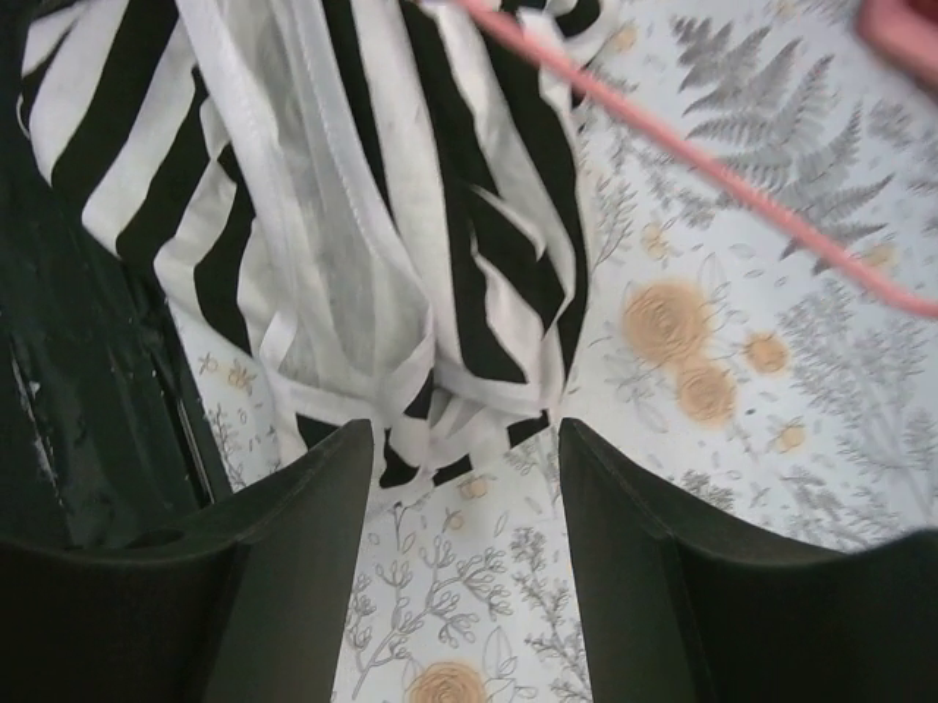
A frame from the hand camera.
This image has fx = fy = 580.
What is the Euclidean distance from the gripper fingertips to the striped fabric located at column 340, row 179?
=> The gap is 10.0 cm.
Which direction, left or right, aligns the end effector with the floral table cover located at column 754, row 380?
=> The floral table cover located at column 754, row 380? right.
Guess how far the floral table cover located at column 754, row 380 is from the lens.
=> About 29.8 cm from the camera.
